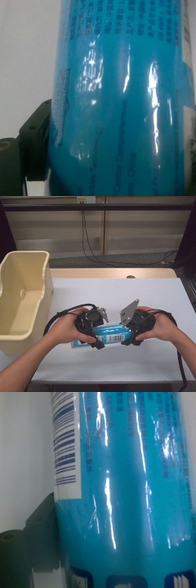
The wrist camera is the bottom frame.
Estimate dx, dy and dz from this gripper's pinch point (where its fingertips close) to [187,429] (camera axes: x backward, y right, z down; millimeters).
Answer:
(-88, 89, -76)

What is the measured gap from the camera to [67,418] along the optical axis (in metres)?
0.072

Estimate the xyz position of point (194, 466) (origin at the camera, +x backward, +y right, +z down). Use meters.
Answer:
(-0.192, 0.108, -0.026)

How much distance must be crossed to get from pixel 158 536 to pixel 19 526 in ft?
0.501

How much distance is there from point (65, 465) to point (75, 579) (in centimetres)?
4.5

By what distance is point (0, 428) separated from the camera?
19.4 cm

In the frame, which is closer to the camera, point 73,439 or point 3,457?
point 73,439

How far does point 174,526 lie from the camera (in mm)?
62

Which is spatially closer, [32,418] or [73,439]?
[73,439]

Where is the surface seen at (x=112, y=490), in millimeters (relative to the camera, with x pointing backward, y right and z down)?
(-63, 5, 0)

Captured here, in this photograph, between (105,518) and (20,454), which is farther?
(20,454)

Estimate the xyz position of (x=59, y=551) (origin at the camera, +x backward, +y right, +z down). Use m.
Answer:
(-0.082, -0.018, 0.028)

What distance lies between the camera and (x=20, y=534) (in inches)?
2.61

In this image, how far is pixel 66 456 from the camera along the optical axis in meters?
0.072

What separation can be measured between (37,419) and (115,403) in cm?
15.8

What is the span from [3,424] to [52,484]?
86mm

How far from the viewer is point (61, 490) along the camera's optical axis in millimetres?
74

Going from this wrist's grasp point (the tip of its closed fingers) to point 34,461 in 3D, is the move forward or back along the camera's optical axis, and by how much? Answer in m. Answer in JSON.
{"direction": "forward", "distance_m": 0.077}

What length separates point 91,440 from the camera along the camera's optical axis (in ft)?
0.217

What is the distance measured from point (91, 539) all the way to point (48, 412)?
178 millimetres

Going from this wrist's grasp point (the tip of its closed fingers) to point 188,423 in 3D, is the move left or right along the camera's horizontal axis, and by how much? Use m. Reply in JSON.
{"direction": "right", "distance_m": 0.091}

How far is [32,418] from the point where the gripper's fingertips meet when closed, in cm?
14.8

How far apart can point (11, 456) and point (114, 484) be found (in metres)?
0.162

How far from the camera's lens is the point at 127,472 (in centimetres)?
6.2

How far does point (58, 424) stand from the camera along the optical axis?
7.7 cm
